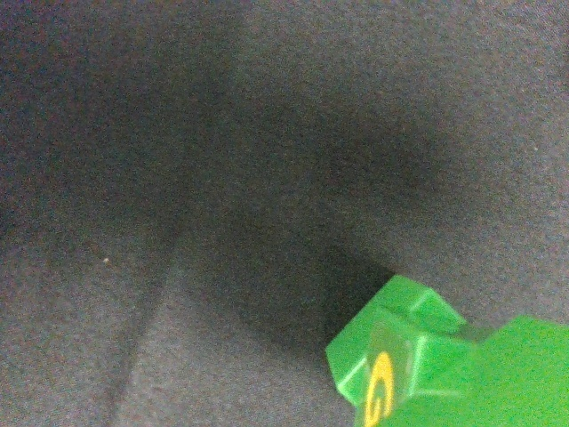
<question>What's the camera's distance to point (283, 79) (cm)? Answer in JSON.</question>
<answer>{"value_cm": 16.0}</answer>
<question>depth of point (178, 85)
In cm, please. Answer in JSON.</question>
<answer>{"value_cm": 16.1}</answer>
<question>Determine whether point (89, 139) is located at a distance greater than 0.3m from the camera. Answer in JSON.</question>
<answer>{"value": false}</answer>
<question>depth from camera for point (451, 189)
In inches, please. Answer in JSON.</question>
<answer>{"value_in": 6.3}</answer>
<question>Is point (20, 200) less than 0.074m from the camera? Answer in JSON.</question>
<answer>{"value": false}</answer>
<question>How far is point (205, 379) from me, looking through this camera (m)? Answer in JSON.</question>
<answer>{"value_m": 0.161}</answer>
